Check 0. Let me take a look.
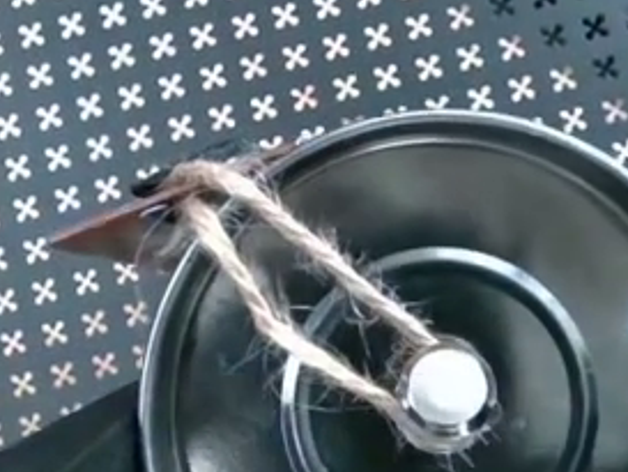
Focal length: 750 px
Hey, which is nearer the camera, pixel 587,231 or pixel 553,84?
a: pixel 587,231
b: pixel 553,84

a

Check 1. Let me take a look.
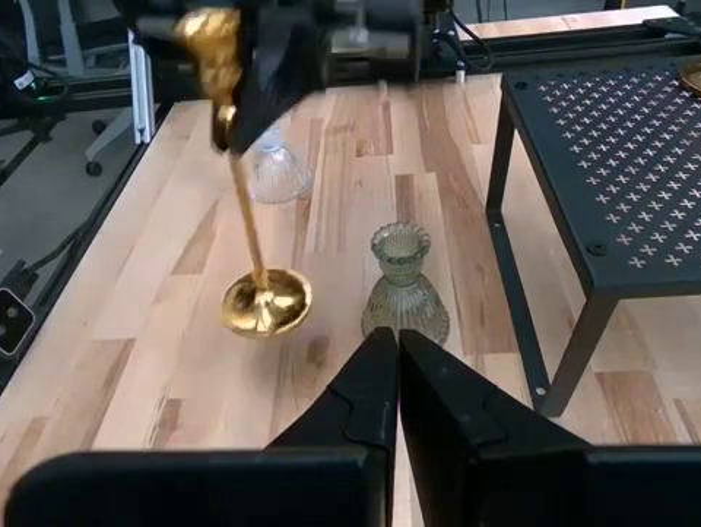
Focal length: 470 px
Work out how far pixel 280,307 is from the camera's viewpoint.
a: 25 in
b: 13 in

b

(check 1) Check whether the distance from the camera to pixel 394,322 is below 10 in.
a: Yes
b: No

b

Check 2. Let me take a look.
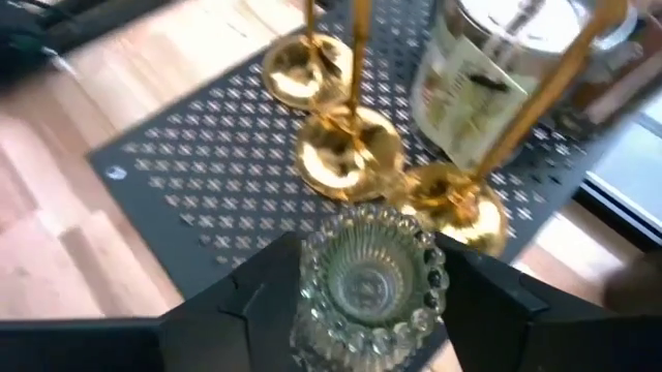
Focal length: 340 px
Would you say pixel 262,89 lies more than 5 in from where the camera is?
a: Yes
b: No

a

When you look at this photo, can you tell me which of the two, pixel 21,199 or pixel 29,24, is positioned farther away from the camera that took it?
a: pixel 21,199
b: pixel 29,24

b

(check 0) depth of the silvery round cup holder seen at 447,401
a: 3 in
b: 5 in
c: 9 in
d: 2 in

a

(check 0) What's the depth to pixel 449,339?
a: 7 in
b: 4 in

b

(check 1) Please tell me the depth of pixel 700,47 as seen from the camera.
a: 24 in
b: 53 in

a

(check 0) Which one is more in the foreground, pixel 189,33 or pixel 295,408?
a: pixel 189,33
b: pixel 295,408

b

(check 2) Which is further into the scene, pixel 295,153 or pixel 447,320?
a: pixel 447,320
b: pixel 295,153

b

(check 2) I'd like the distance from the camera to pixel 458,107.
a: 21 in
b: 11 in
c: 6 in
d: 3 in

c

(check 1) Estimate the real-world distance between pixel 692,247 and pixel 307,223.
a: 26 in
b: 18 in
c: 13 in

c

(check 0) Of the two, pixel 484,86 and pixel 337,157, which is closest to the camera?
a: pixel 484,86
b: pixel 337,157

b

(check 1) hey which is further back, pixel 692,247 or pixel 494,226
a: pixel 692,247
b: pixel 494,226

b

